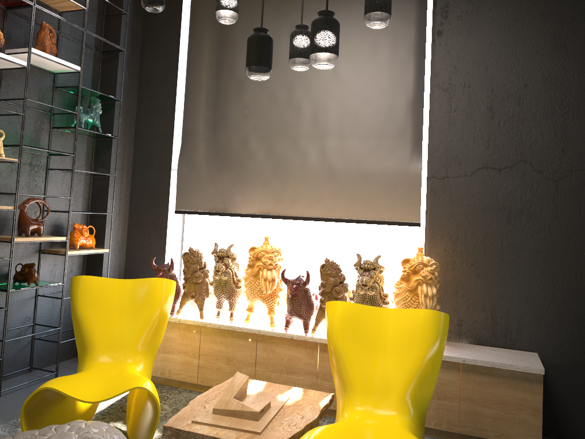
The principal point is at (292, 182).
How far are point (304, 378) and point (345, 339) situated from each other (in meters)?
0.98

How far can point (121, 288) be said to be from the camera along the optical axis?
127 inches

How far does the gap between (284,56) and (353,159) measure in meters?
1.10

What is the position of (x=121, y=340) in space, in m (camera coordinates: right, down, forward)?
(-1.04, 0.97, 3.09)

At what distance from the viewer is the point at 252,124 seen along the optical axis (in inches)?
172

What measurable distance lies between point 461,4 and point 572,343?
242 centimetres

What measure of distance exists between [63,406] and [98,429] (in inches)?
33.1

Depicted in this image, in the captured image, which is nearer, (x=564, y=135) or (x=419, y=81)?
(x=564, y=135)

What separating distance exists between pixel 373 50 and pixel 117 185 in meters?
2.56

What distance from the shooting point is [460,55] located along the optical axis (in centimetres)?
362

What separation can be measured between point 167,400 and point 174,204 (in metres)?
1.79

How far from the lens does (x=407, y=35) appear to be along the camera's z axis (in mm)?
3994

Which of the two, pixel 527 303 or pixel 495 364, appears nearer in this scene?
pixel 495 364

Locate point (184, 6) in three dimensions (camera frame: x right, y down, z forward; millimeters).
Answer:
(-1023, -1670, 4774)

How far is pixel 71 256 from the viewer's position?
171 inches

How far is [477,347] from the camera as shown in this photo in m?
3.33

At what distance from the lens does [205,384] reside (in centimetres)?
368

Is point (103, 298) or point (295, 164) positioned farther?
point (295, 164)

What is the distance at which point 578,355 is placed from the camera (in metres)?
3.22

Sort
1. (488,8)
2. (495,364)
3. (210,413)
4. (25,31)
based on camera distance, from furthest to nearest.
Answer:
(25,31)
(488,8)
(495,364)
(210,413)

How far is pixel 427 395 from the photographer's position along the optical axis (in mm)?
2520

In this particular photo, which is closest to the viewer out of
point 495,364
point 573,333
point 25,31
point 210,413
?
point 210,413

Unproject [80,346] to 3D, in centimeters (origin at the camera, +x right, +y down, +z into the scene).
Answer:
(-129, 100, 308)
